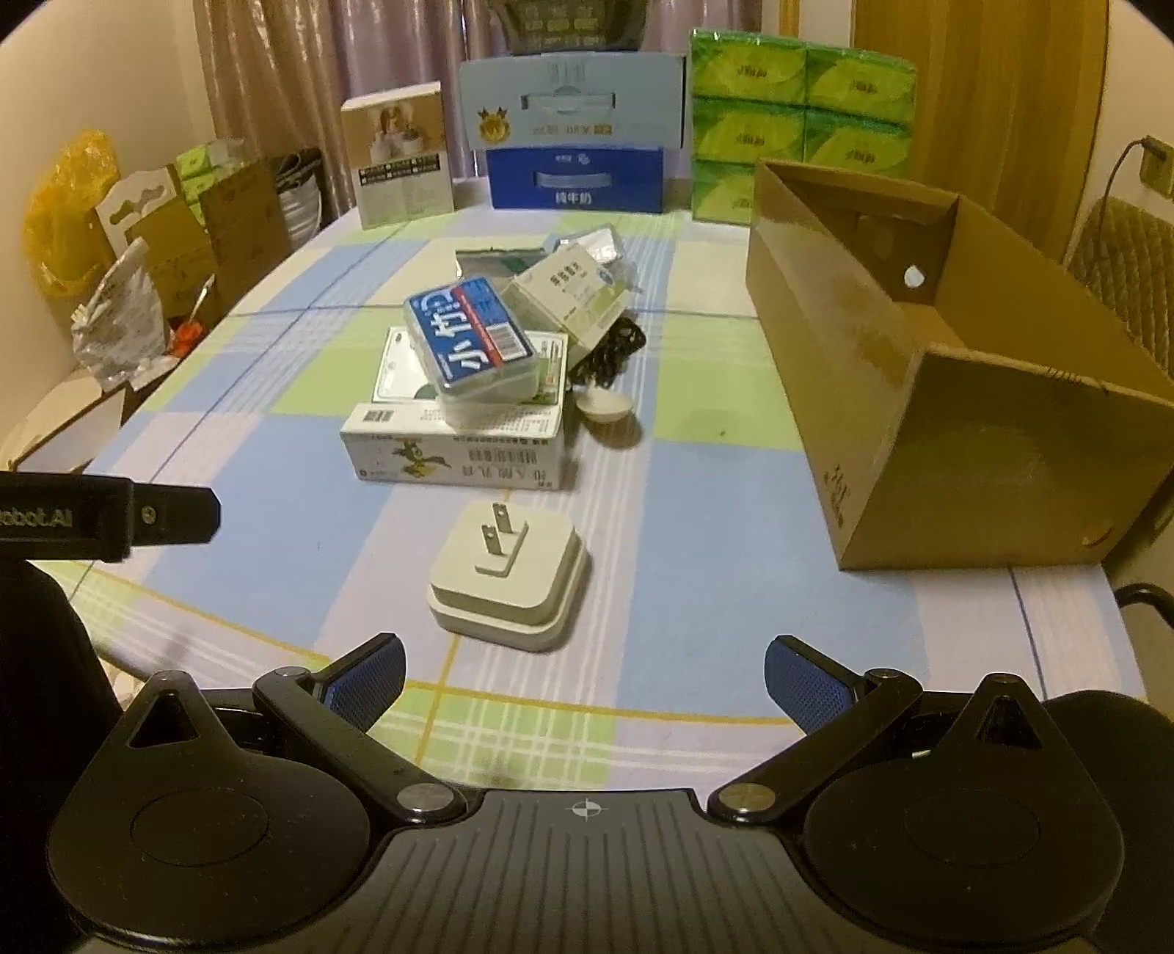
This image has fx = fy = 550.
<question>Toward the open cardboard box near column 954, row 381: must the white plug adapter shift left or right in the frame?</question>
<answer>Right.</answer>
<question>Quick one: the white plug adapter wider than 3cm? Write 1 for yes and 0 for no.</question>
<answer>1</answer>
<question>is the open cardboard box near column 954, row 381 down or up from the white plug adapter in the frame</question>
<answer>Up.</answer>
